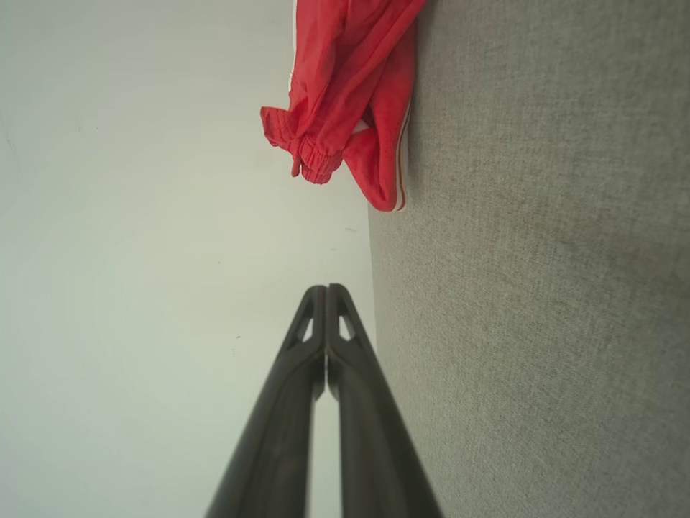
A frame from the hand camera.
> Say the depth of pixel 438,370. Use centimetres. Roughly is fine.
23 centimetres.
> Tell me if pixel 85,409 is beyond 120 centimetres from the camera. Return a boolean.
False
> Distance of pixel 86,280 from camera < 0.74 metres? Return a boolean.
True
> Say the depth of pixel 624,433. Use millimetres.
107 millimetres.
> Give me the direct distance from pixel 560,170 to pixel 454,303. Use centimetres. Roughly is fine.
10 centimetres.
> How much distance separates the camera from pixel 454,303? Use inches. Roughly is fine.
8 inches.
